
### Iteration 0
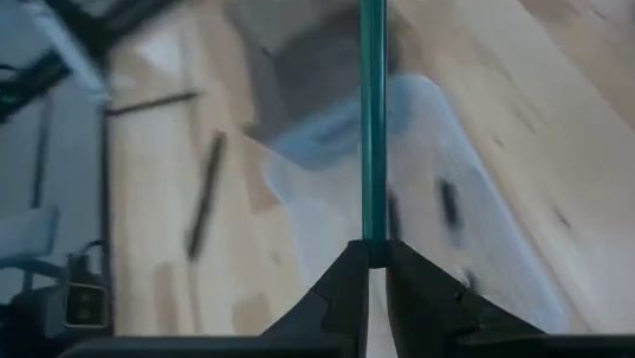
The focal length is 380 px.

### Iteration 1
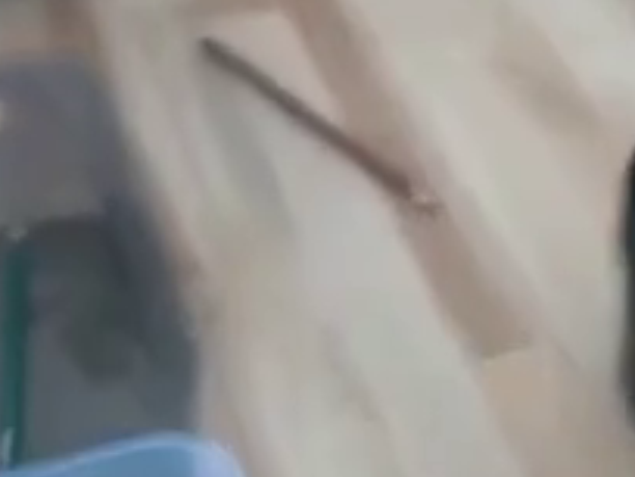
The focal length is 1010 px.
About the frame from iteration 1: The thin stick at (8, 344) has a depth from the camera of 42.6 cm.
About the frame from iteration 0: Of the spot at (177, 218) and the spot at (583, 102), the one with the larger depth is the spot at (177, 218).

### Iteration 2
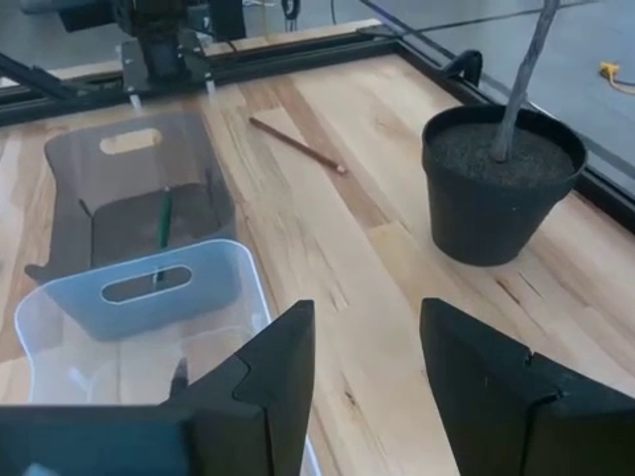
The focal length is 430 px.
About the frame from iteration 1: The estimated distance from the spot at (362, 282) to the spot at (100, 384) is 12.2 cm.

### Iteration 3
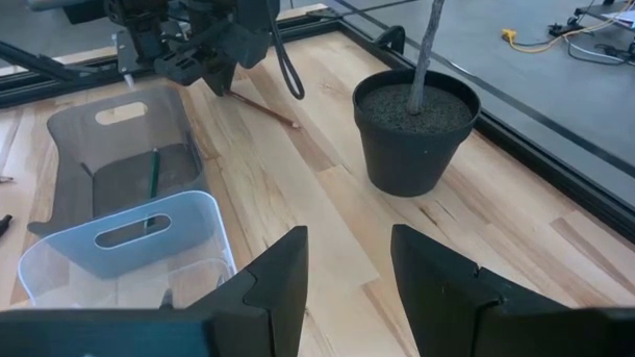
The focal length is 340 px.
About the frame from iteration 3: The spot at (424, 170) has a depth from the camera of 33.3 cm.

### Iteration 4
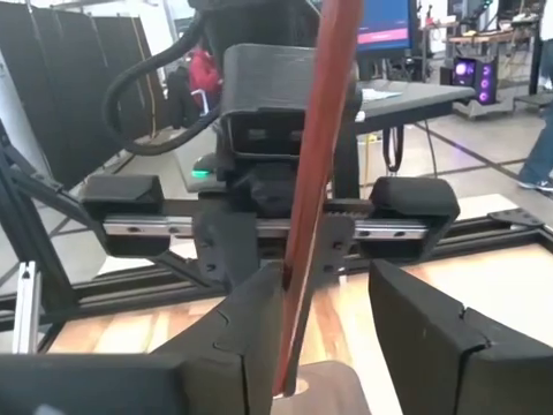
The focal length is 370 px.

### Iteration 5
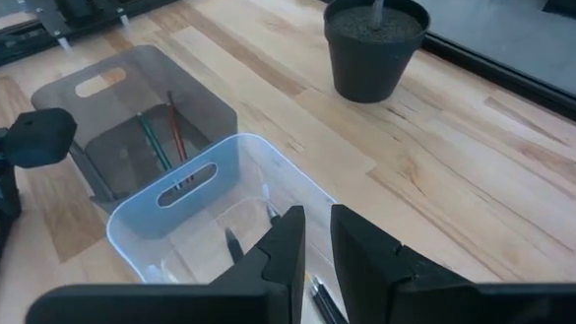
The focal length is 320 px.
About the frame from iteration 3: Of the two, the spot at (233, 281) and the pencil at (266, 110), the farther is the pencil at (266, 110).
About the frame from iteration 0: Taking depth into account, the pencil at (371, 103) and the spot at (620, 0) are 33.6 cm apart.
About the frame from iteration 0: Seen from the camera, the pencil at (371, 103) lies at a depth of 9.9 cm.
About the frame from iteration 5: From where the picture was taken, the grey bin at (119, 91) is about 38.9 cm away.
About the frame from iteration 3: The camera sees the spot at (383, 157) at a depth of 33.5 cm.
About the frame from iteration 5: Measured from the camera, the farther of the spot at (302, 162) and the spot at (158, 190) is the spot at (302, 162).
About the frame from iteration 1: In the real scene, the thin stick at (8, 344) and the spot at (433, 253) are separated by 19.0 cm, point to point.
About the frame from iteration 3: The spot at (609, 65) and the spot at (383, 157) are 289.5 cm apart.
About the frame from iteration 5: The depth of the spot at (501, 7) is 233.6 cm.
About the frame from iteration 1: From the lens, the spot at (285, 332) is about 43.4 cm away.
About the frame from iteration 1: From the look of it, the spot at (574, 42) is 58.1 cm from the camera.
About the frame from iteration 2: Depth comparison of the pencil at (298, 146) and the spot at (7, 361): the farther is the pencil at (298, 146).
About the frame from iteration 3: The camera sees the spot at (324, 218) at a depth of 35.4 cm.
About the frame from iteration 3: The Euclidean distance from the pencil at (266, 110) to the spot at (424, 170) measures 26.1 cm.
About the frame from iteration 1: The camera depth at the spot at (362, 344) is 42.9 cm.
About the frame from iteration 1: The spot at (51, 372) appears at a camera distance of 41.7 cm.
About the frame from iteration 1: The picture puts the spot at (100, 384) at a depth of 41.3 cm.
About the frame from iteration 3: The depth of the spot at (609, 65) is 232.0 cm.
